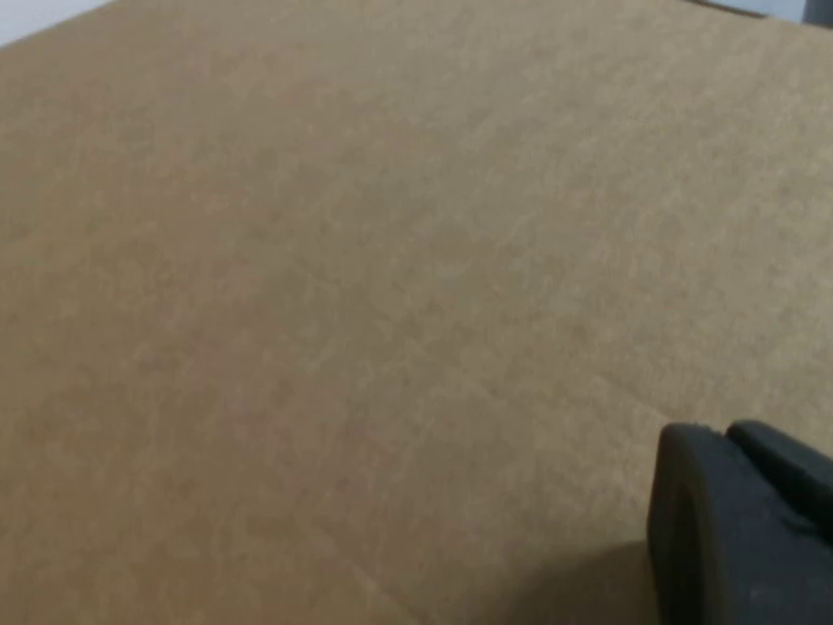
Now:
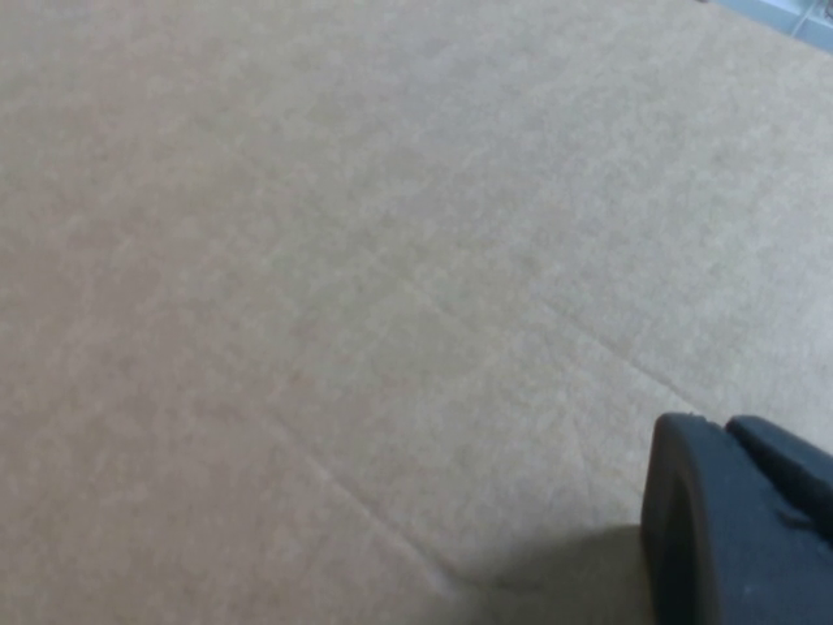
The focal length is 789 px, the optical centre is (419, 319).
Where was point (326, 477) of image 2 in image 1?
[373, 589]
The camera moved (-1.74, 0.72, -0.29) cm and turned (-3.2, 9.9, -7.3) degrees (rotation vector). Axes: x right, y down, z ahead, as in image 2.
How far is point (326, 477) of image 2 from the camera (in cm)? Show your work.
In image 1: (373, 589)
Lens distortion: small
Without the rotation = (373, 589) rotated by (3.2, -9.9, 7.3) degrees = (204, 531)
Disparity in x = 204 - 326 = -122 px
Pixels from centre = 204 - 419 = -215 px
Depth = (focal length × move right - pixels from centre × move ahead) / disparity = (789 × (-1.74) - (-215) × (-0.29)) / (-122) = (-1372.86 - 62.35) / (-122) = -1435.21 / (-122) = 11.8 cm
